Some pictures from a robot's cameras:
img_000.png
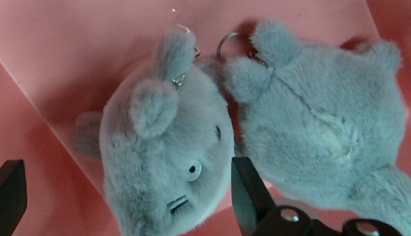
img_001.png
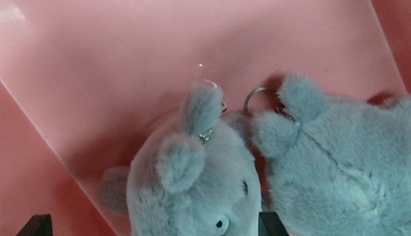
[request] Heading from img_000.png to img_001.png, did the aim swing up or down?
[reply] up
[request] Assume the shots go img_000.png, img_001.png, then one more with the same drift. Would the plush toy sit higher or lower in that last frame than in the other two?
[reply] lower
